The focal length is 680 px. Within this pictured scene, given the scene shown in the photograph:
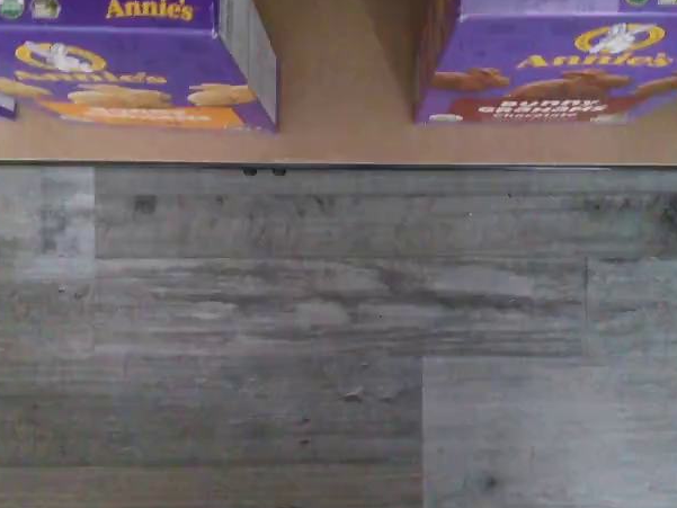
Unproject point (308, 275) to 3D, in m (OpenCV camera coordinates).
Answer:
(-0.023, 0.016, 0.517)

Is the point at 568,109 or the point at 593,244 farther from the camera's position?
the point at 593,244

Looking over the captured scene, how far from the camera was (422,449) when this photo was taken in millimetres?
513

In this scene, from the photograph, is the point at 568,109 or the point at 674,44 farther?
the point at 568,109

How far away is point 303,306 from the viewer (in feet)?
1.70

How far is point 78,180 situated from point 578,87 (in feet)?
1.20

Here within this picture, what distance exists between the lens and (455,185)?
0.52m

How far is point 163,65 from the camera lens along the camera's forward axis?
0.29 meters

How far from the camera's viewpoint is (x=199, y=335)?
519 mm

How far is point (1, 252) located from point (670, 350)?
51.0cm

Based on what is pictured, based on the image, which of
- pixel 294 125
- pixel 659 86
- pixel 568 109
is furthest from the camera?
pixel 294 125

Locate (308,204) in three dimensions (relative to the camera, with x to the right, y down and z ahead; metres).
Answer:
(-0.023, -0.038, 0.518)

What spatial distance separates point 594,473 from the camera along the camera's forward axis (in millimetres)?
510

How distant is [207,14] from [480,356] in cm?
34.7

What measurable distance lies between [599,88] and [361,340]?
256mm

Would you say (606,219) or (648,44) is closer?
(648,44)

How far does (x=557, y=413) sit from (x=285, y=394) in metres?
0.21

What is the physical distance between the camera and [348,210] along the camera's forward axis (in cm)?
51.7

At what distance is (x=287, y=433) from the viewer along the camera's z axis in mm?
516

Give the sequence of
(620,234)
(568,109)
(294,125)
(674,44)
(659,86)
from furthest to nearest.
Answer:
(620,234), (294,125), (568,109), (659,86), (674,44)

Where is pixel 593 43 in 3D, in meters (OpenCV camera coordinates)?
(0.104, -0.086, 0.276)

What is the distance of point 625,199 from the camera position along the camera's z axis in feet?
1.68

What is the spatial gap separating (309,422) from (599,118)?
0.973 ft
